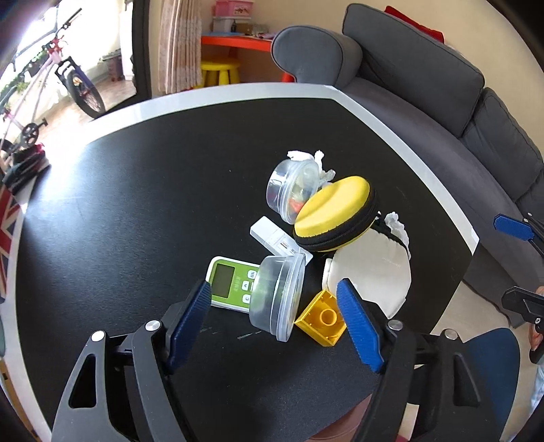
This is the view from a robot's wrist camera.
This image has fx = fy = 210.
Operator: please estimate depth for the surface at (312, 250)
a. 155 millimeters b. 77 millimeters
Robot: a
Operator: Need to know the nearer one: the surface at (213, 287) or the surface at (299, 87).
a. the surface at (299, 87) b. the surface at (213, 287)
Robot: b
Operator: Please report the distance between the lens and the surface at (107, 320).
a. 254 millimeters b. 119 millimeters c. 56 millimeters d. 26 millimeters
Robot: b
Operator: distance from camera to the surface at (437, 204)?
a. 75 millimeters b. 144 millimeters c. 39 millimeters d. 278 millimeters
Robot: d
